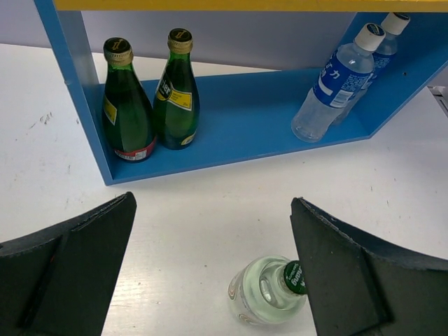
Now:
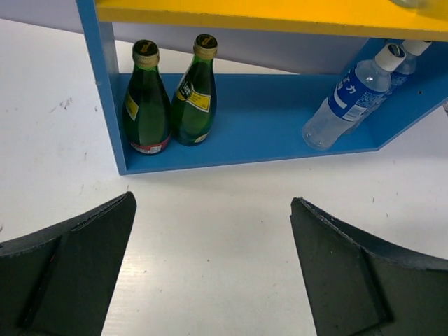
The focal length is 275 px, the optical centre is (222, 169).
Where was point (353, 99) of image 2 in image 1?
[338, 84]
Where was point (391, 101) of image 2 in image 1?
[377, 85]
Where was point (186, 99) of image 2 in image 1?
[167, 99]
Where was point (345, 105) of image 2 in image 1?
[331, 91]
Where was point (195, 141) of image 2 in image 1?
[182, 143]
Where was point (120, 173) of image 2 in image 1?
[106, 184]
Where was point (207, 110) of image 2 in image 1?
[190, 109]
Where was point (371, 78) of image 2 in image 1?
[353, 61]
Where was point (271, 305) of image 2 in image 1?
hidden
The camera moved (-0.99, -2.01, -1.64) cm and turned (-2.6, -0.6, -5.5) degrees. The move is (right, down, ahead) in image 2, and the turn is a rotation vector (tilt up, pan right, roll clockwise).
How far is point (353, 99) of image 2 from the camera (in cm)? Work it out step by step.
Match in image 1: (338, 84)
Lens distortion: small
With the camera's turn undone = (338, 84) rotated by (2.6, 0.6, 5.5) degrees = (351, 82)
Parallax in y = 82 - 99 = -17 px
Pixels from centre = 82 - 169 = -87 px
Depth = (focal length · move down - pixels from centre · move ahead) / parallax = (275 · (-2.01) - (-87) · (-1.64)) / (-17) = (-552.75 - 142.68) / (-17) = -695.43 / (-17) = 40.9 cm
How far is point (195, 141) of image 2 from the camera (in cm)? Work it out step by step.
Match in image 1: (182, 143)
Lens distortion: small
With the camera's turn undone = (182, 143) rotated by (2.6, 0.6, 5.5) degrees = (188, 127)
Parallax in y = 127 - 141 = -14 px
Pixels from centre = 127 - 169 = -42 px
Depth = (focal length · move down - pixels from centre · move ahead) / parallax = (275 · (-2.01) - (-42) · (-1.64)) / (-14) = (-552.75 - 68.88) / (-14) = -621.63 / (-14) = 44.4 cm
